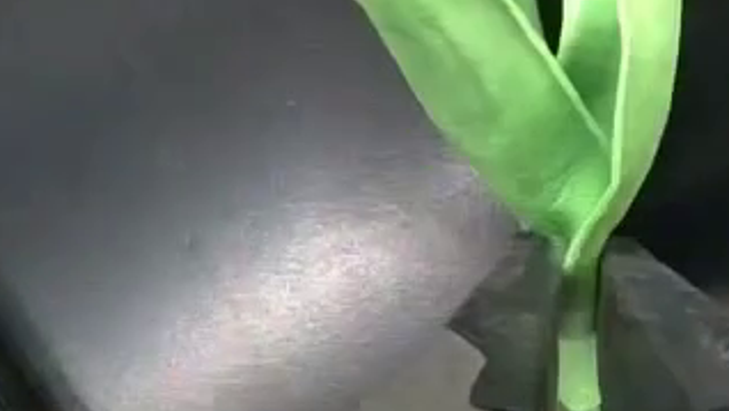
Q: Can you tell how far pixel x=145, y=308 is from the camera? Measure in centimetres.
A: 14.2 centimetres, roughly.
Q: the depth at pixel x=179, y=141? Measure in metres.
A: I'd estimate 0.126 metres.
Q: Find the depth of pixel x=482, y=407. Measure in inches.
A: About 2.4 inches.
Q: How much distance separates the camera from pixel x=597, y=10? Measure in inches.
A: 3.3 inches or so.
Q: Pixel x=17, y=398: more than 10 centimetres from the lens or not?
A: Yep
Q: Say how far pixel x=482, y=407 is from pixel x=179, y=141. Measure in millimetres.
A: Somewhere around 81 millimetres.
